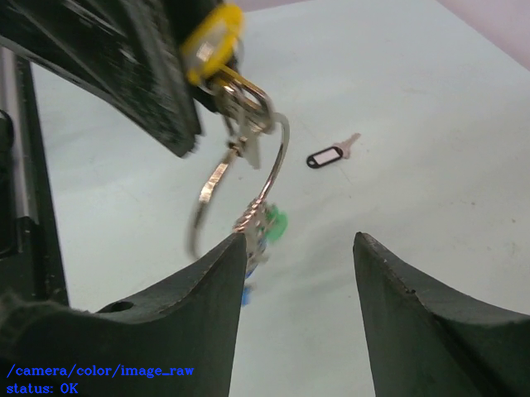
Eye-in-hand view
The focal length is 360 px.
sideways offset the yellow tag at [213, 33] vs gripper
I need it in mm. Around 24 millimetres to the left.
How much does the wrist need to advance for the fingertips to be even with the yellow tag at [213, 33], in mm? It's 17 millimetres.
